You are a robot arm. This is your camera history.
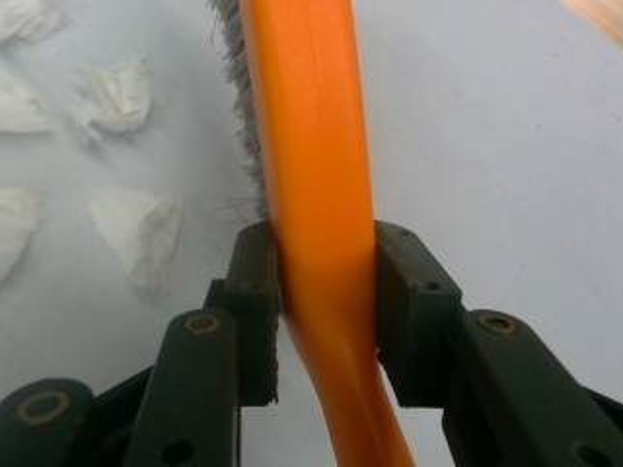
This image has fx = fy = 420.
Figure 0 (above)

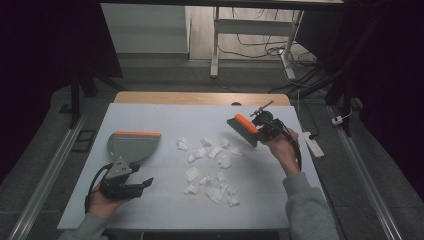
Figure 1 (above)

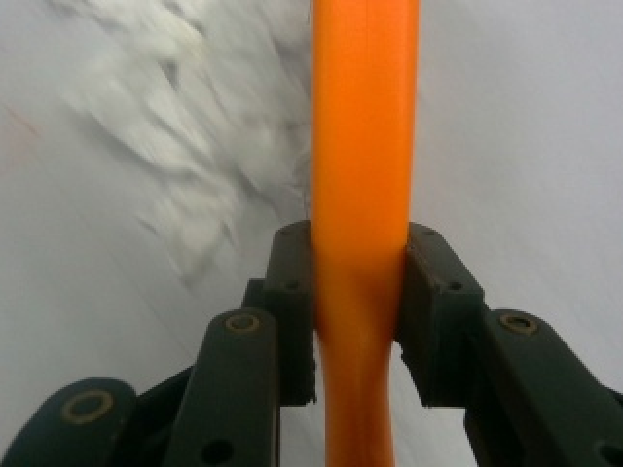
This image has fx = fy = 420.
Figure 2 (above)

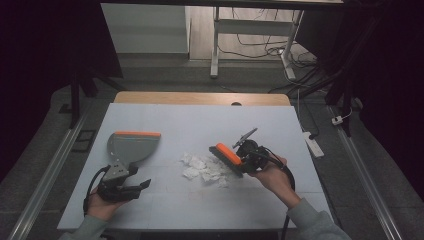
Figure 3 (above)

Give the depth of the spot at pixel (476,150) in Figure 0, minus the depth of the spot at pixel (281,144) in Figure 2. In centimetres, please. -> 4.3cm
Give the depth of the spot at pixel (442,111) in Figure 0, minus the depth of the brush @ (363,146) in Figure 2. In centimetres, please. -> 12.5cm
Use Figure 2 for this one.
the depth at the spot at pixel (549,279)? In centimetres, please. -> 16.7cm
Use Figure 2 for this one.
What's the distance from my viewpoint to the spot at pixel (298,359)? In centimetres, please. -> 7.8cm
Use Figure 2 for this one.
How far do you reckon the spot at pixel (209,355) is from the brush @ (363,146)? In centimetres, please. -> 4.9cm
